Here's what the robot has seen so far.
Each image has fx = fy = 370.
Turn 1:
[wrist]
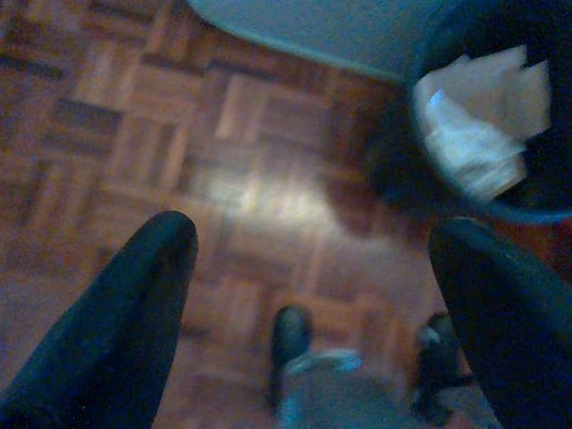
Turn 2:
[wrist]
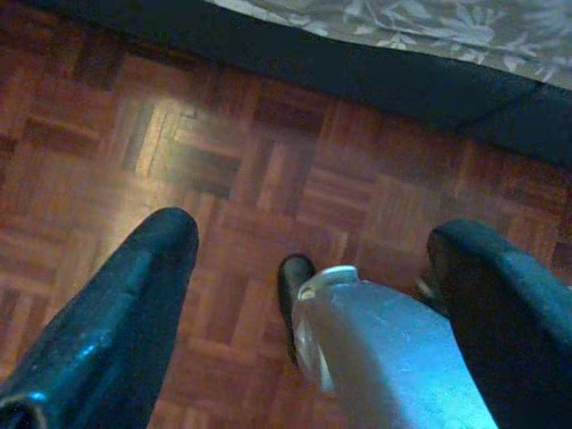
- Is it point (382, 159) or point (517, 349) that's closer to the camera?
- Point (517, 349)
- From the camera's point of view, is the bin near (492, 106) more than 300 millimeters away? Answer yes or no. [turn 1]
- Yes
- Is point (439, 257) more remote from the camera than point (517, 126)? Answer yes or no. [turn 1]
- No
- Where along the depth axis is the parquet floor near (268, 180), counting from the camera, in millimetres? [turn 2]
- 664 millimeters
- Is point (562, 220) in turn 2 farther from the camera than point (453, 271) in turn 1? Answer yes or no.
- Yes
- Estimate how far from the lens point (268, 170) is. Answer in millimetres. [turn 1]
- 661 millimeters
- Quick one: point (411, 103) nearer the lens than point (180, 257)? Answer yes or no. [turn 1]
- No
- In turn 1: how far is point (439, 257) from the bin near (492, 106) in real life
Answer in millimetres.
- 523 millimeters
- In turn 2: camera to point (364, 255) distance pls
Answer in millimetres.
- 680 millimeters
